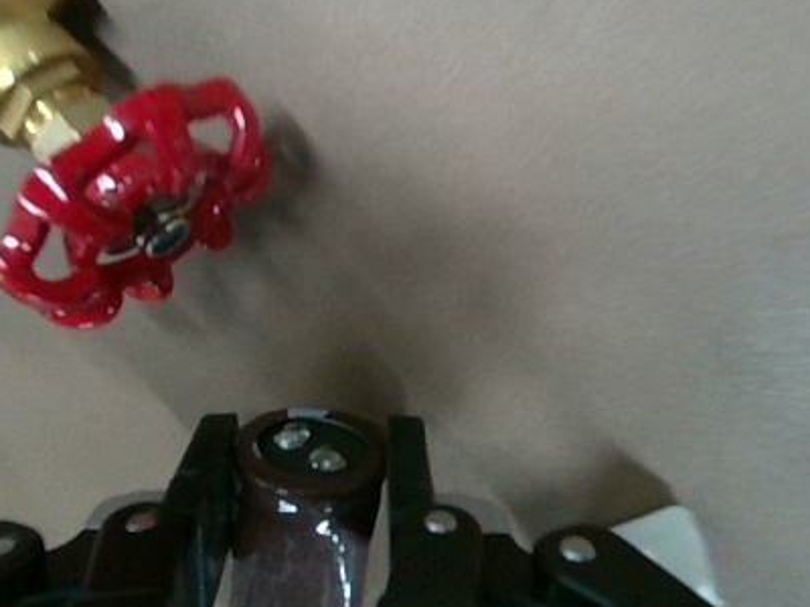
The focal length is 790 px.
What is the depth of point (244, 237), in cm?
16.1
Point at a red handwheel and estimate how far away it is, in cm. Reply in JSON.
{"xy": [110, 185], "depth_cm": 11.4}
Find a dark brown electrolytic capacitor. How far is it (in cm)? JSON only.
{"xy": [304, 508], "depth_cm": 13.1}
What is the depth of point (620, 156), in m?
0.144
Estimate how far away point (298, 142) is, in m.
0.154
